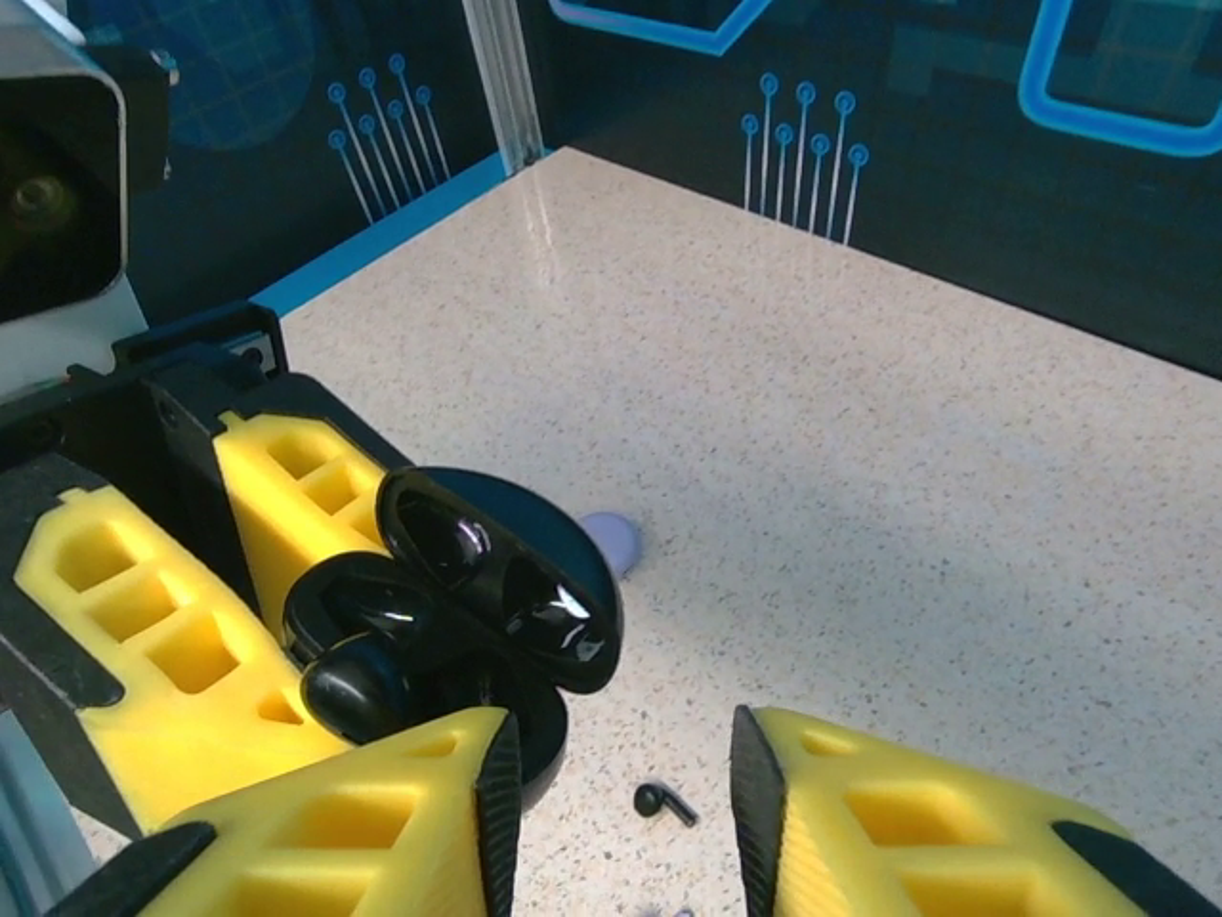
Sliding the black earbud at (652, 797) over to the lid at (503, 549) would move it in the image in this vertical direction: up.
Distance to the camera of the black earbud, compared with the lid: farther.
